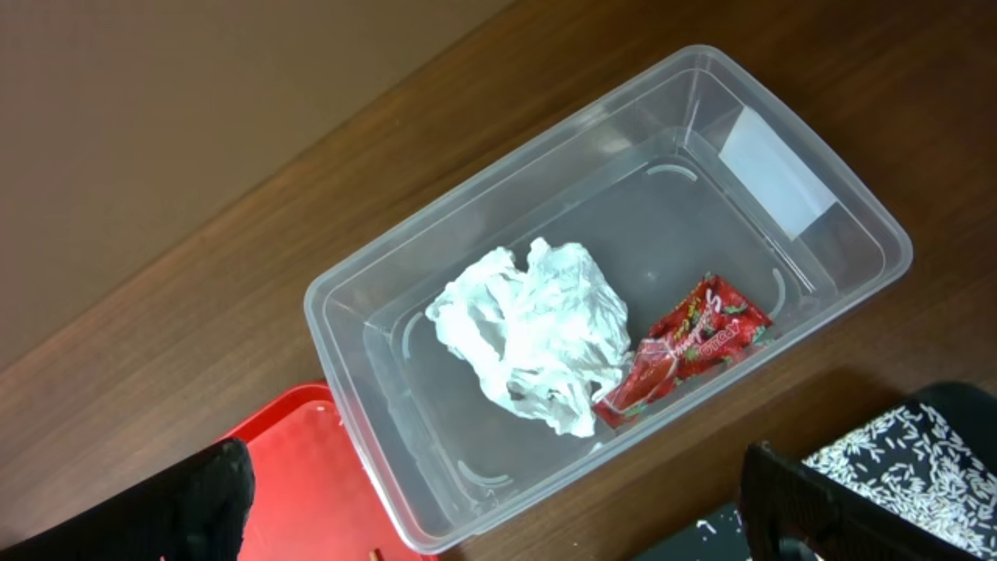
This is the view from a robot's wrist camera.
Gripper yanks the red wrapper sideways, camera view: which way does it go, right or left?

Left.

Was the camera aimed too far left to have the red wrapper centred?

Yes.

